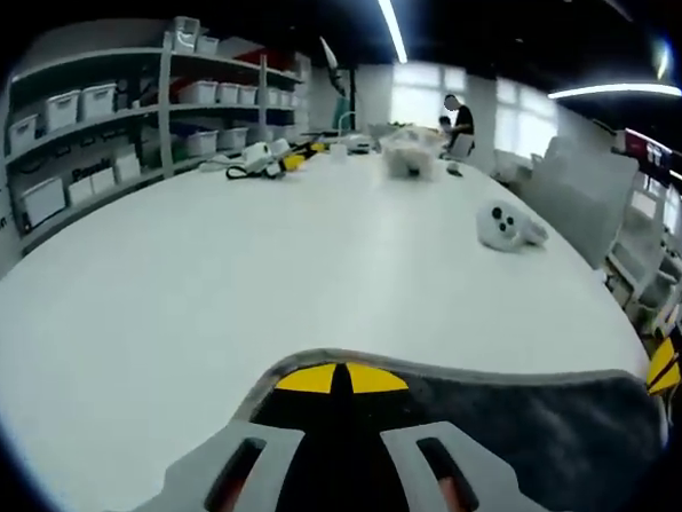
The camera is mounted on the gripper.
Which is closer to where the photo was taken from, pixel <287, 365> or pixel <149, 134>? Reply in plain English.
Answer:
Pixel <287, 365> is nearer the lens.
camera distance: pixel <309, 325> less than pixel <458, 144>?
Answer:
Yes
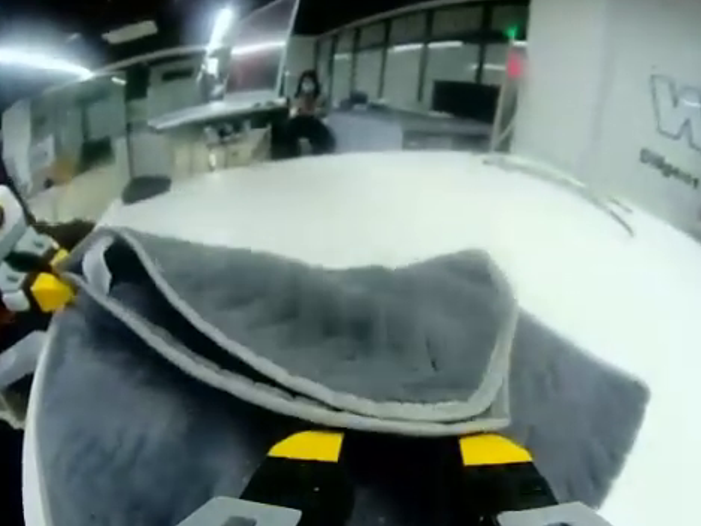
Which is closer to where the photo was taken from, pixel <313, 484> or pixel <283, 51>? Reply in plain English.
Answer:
Pixel <313, 484> is nearer the lens.
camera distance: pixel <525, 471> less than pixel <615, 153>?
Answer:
Yes
